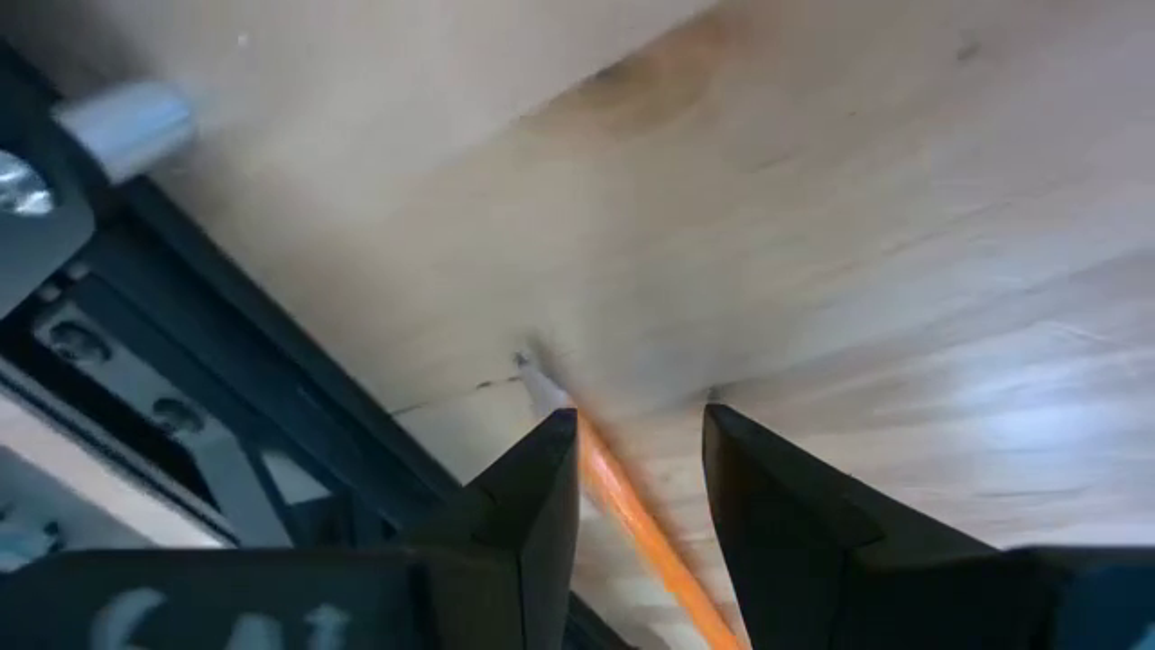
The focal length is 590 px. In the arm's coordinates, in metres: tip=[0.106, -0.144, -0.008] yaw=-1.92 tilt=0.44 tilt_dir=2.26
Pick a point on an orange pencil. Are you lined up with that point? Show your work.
Orange pencil: pixel (634, 520)
Going straight down, the gripper lands at: (638, 427)
Error right in the image ~ 0.001 m
Error up in the image ~ -0.035 m
Image right, in the arm's axes = (cos(yaw), sin(yaw)) = (cos(-1.92), sin(-1.92)) = (-0.342, -0.940)
Image up, in the arm's axes = (-sin(yaw), cos(yaw)) = (0.940, -0.342)
Move = error right * image right + error up * image up = 0.001 * (-0.342, -0.940) + (-0.035) * (0.940, -0.342) = (-0.033, 0.011) m
New position = tip + move = (0.106, -0.144) + (-0.033, 0.011) = (0.073, -0.133) m
Length of the move = sqrt((-0.033)**2 + 0.011**2) = 0.035 m
Lined up (within 0.02 m)? 0.035 >= 0.02, so no
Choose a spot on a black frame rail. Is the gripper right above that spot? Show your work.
Black frame rail: pixel (217, 362)
Going straight down, the gripper lands at: (638, 427)
Error right in the image ~ -0.084 m
Error up in the image ~ 0.006 m
Image right, in the arm's axes = (cos(yaw), sin(yaw)) = (cos(-1.92), sin(-1.92)) = (-0.342, -0.940)
Image up, in the arm's axes = (-sin(yaw), cos(yaw)) = (0.940, -0.342)
Move = error right * image right + error up * image up = -0.084 * (-0.342, -0.940) + 0.006 * (0.940, -0.342) = (0.034, 0.077) m
New position = tip + move = (0.106, -0.144) + (0.034, 0.077) = (0.140, -0.067) m
Length of the move = sqrt(0.034**2 + 0.077**2) = 0.084 m
Lined up (within 0.02 m)? 0.084 >= 0.02, so no
